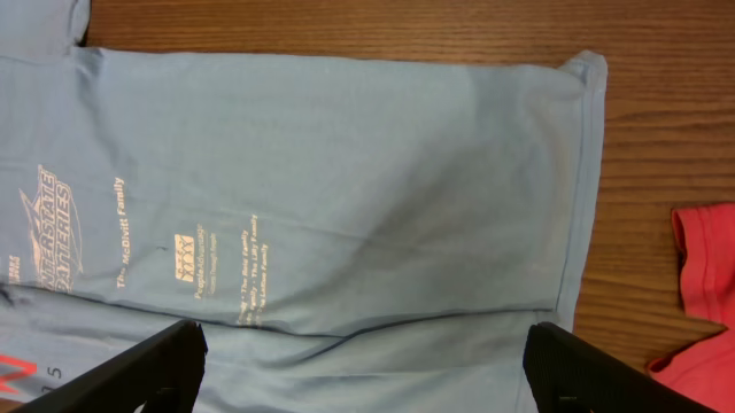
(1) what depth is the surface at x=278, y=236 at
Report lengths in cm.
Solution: Close to 30.4 centimetres.
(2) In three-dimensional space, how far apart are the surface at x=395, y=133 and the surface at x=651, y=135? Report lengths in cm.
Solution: Close to 17.5 centimetres.
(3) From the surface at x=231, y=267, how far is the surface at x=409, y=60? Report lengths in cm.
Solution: I get 22.0 centimetres.
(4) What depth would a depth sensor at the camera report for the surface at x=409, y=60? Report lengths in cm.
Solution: I'd estimate 27.3 centimetres.
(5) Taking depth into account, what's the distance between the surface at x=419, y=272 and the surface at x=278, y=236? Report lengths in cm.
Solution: approx 11.7 centimetres
